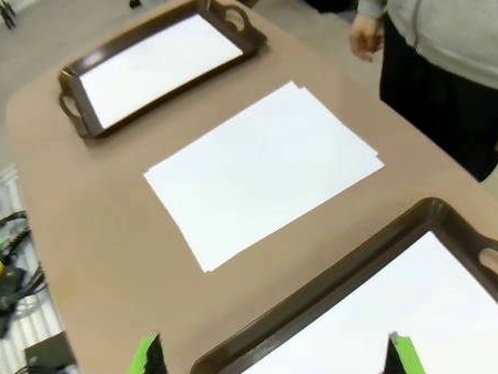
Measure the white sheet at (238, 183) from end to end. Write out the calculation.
Real size ≈ 29.3 cm
Opposite edges: (176, 221), (340, 122)
Size in pixels = sqrt((340 - 176)^2 + (221 - 122)^2) = 192 px
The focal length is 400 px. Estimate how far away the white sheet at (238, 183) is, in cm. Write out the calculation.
Depth = focal length * real size / size in pixels = 400 * 29.3 / 192 = 61.0 cm
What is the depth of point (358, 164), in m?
0.565
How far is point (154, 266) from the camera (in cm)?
52.5
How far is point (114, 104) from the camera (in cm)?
69.6
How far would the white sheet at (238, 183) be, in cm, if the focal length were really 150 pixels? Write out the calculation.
Depth = focal length * real size / size in pixels = 150 * 29.3 / 192 = 22.9 cm
